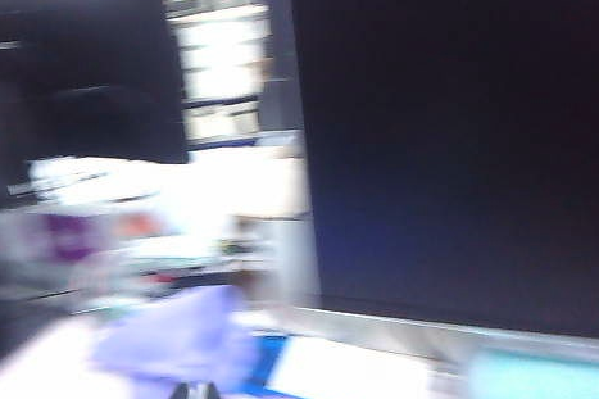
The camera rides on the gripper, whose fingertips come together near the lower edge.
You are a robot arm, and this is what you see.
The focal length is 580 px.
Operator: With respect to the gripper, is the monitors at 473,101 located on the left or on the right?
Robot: Pretty sure it's right.
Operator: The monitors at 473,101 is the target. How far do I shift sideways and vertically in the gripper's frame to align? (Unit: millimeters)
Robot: You'd move 154 mm right and 90 mm down.
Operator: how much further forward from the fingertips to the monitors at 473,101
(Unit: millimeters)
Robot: 299 mm or so.
